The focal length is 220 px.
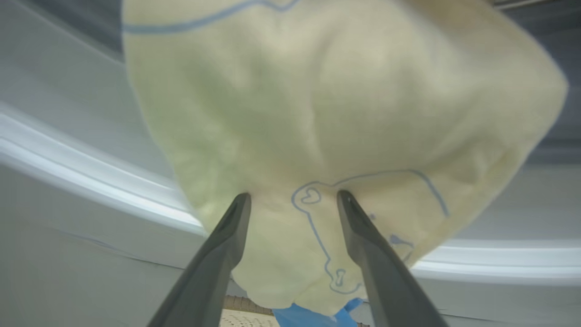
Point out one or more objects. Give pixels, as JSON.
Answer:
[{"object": "clothes", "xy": [317, 113]}]

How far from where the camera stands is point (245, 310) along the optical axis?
0.199m
